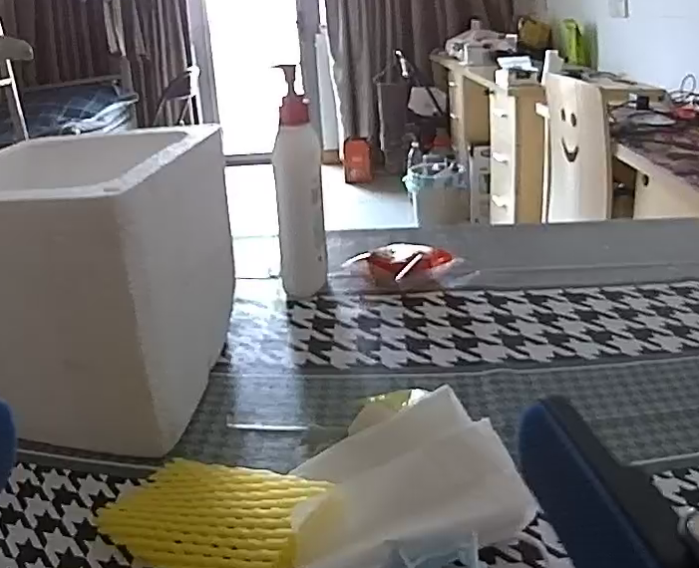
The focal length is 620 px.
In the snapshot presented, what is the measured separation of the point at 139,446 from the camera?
330 mm

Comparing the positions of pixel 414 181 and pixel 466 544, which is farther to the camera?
pixel 414 181

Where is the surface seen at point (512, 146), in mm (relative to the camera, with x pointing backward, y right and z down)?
(-1940, 545, -439)

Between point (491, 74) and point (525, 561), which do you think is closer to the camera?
point (525, 561)

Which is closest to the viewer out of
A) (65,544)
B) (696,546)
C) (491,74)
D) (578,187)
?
(696,546)

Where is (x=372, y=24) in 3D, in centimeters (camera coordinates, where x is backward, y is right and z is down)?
(-363.3, 17.7, -163.2)

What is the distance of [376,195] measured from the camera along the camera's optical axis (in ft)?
10.94

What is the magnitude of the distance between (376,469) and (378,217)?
278.9 cm

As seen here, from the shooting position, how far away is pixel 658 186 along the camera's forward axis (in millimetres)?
937

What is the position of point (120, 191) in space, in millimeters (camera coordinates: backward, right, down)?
(-272, -108, -43)

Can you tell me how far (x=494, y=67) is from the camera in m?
2.60

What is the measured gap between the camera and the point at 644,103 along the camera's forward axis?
1.34m

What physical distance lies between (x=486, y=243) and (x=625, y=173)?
2.223 feet

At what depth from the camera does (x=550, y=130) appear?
139.4cm

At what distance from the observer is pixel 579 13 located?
8.135 feet

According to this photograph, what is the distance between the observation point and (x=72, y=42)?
3.60 metres

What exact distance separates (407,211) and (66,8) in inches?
105.51

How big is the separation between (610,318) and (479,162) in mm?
2288

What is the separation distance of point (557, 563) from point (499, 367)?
0.18 m

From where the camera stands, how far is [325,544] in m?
0.23

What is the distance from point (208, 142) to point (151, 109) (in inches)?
146.76

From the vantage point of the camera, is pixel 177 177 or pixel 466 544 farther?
pixel 177 177

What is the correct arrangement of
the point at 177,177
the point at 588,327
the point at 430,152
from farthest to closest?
1. the point at 430,152
2. the point at 588,327
3. the point at 177,177
